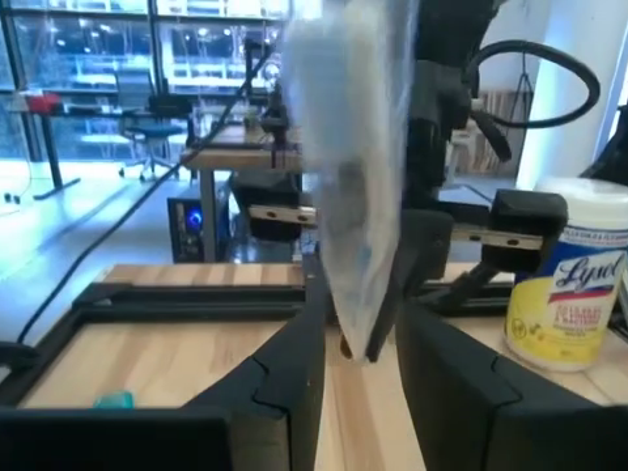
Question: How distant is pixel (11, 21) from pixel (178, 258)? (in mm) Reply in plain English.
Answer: The distance of pixel (178, 258) from pixel (11, 21) is about 3343 millimeters.

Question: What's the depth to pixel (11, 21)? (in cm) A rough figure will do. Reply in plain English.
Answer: Seen from the camera, pixel (11, 21) lies at a depth of 403 centimeters.

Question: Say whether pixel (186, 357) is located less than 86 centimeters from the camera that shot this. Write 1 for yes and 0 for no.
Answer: 1

